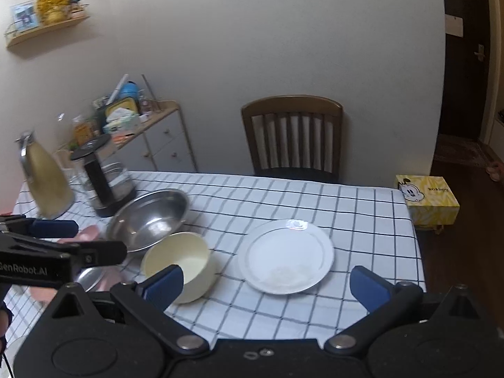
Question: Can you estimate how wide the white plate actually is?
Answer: 154 millimetres

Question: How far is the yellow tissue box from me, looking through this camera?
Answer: 975 millimetres

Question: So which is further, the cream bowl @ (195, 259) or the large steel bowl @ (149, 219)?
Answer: the large steel bowl

